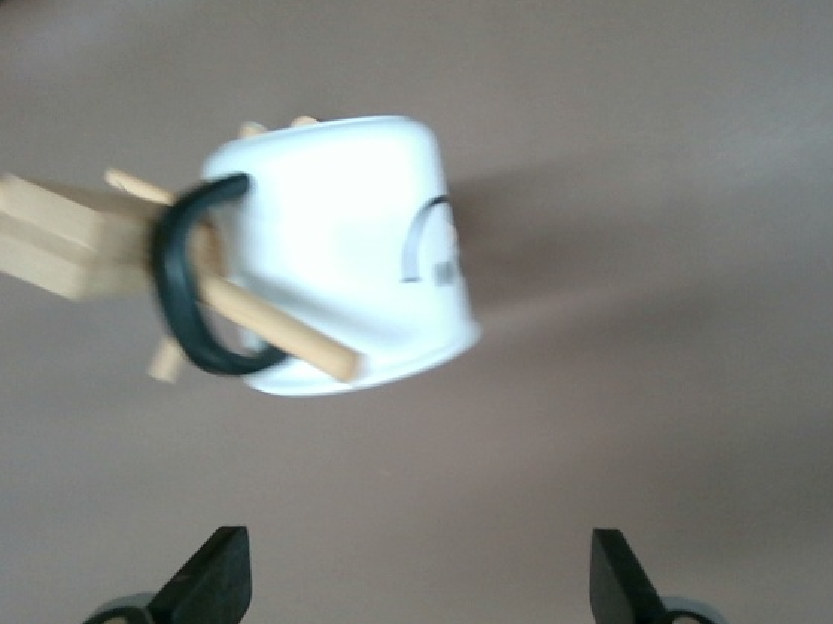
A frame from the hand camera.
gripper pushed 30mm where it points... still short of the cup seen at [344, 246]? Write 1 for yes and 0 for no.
1
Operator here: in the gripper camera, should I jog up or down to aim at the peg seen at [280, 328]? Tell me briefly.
Up, in its own frame.
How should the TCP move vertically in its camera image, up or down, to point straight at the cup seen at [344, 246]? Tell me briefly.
Should be up.
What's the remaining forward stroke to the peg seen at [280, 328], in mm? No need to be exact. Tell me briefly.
11mm along the approach axis.
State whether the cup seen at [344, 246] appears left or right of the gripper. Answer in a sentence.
I'd say left.
